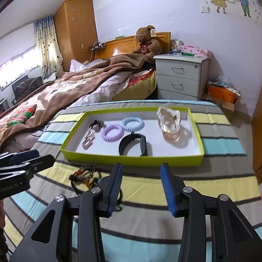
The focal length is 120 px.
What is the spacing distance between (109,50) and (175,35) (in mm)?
1099

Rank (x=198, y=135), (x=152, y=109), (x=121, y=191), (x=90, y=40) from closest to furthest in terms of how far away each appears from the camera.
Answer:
(x=121, y=191) < (x=198, y=135) < (x=152, y=109) < (x=90, y=40)

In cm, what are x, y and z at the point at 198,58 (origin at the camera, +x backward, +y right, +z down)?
(-77.5, 53.2, -59.8)

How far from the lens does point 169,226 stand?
12.7 centimetres

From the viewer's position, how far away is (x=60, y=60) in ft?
6.711

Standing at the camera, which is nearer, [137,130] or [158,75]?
[137,130]

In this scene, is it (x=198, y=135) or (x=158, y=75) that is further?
(x=158, y=75)

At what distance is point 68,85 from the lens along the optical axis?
1.040 meters

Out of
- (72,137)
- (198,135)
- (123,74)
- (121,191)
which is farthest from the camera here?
(123,74)

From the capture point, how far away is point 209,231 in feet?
0.334

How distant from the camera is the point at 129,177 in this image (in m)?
0.202

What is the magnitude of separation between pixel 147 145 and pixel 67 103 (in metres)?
0.588

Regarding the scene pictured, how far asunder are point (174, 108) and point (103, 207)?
277 millimetres

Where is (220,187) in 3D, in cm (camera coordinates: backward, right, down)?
(-14.9, 14.6, 9.3)

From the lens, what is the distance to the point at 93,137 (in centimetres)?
29.4

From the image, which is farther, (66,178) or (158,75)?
(158,75)

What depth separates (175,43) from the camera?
102.0 centimetres

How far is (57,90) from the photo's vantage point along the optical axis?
871mm

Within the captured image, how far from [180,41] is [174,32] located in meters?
0.151

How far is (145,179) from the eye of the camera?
194 millimetres

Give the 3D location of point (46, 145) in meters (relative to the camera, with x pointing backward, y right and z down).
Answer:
(-0.308, -0.256, 0.039)

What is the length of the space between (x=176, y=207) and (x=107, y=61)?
144.6 centimetres
